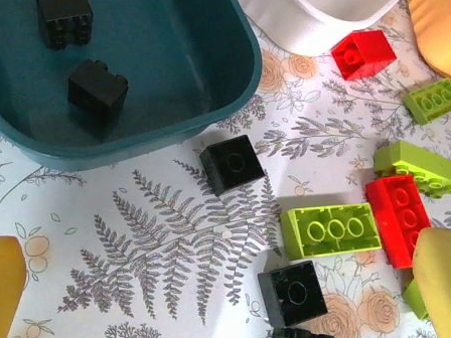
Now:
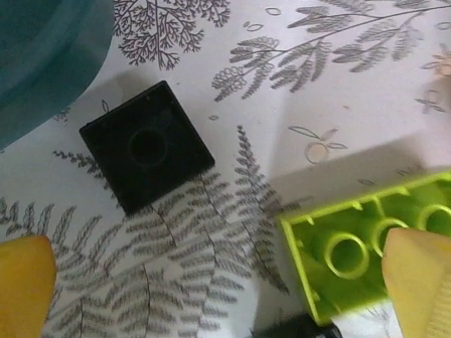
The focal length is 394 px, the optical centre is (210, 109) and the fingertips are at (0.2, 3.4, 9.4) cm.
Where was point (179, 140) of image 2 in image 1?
[249, 162]
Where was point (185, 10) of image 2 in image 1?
[245, 108]
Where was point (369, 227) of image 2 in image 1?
[326, 221]
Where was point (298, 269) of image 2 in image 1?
[295, 232]
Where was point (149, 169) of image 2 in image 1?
[235, 172]
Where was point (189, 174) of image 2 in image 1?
[252, 178]
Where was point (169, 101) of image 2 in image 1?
[247, 144]
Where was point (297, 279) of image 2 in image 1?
[293, 239]
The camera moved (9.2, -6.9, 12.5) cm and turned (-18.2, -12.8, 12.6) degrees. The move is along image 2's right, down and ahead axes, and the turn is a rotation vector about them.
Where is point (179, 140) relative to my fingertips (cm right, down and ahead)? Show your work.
Same point in image 1: (249, 162)
Lens distortion: small
Without the rotation = (249, 162) rotated by (18.2, 12.8, -12.6) degrees = (340, 15)
Parallax in x = 340 − 179 = 161 px
Pixels from centre = 340 − 210 = 130 px
Depth = (focal length × move right − pixels from centre × move ahead) / parallax = (394 × 9.2 − 130 × 12.5) / 161 = (3624.8 − 1625) / 161 = 1999.8 / 161 = 12.4 cm
Right of the camera = (x − centre x) × depth / focal length = (179 − 210) × 12.4 / 394 = -1.0 cm
Down from the camera = (y − centre y) × depth / focal length = (140 − 109) × 12.4 / 394 = 1.0 cm
Offset = (right, down, depth) − fingertips = (-1.0, 1.0, 12.4) − (0.2, 3.4, 9.4) = (-1.2, -2.4, 3.0) cm
Would closing now pinch that exact spot? no
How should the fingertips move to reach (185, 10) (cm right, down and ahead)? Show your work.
Same point in image 1: (245, 108)
Lens distortion: small
Without the rotation = (245, 108) rotated by (18.2, 12.8, -12.6) degrees = (326, -44)
Parallax in x = 326 − 185 = 141 px
Pixels from centre = 326 − 210 = 116 px
Depth = (focal length × move right − pixels from centre × move ahead) / parallax = (394 × 9.2 − 116 × 12.5) / 141 = (3624.8 − 1450) / 141 = 2174.8 / 141 = 15.4 cm
Right of the camera = (x − centre x) × depth / focal length = (185 − 210) × 15.4 / 394 = -1.0 cm
Down from the camera = (y − centre y) × depth / focal length = (10 − 109) × 15.4 / 394 = -3.9 cm
Offset = (right, down, depth) − fingertips = (-1.0, -3.9, 15.4) − (0.2, 3.4, 9.4) = (-1.2, -7.3, 6.0) cm
Would closing now pinch that exact spot? no
